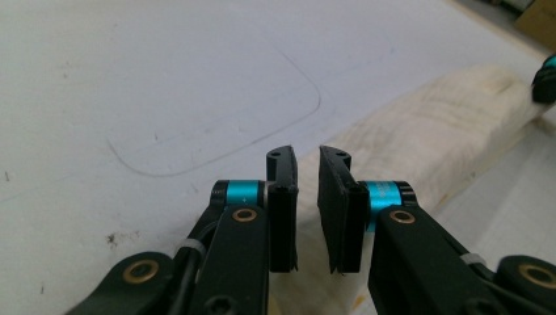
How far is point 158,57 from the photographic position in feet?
0.656

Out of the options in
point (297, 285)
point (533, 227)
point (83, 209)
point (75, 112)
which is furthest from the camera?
point (533, 227)

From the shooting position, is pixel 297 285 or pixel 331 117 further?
pixel 331 117

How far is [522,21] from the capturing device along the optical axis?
2.377m

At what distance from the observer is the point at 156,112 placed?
17.1 cm

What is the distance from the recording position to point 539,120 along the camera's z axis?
10.64 inches

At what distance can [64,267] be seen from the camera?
0.373ft

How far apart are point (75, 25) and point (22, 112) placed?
8.6 centimetres

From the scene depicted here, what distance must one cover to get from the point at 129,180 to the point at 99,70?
8.7 cm

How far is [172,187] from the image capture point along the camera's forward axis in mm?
145

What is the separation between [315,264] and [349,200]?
0.129 ft

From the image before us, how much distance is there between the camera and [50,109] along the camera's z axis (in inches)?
6.10

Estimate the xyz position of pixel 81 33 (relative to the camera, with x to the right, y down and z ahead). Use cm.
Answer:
(-13.7, -8.6, 19.7)

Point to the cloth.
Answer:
(433, 131)

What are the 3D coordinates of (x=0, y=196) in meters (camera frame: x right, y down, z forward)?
(-0.121, 0.017, 0.124)

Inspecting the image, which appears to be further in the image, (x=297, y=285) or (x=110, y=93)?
(x=110, y=93)

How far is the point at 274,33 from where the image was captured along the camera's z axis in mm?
253

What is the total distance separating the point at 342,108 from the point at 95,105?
0.532 ft
